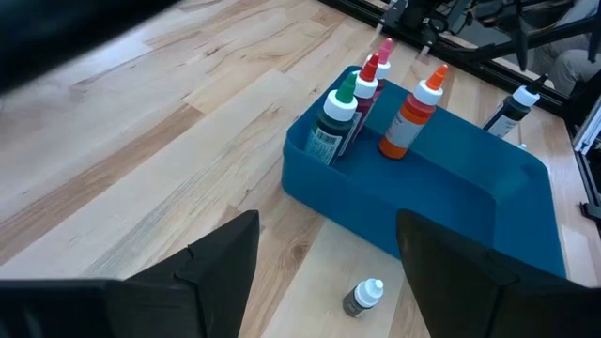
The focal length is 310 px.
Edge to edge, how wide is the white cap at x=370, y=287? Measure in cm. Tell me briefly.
roughly 1.7 centimetres

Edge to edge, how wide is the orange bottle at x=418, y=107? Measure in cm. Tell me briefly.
roughly 3.2 centimetres

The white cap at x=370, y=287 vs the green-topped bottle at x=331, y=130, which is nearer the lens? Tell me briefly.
The white cap, by the look of it.

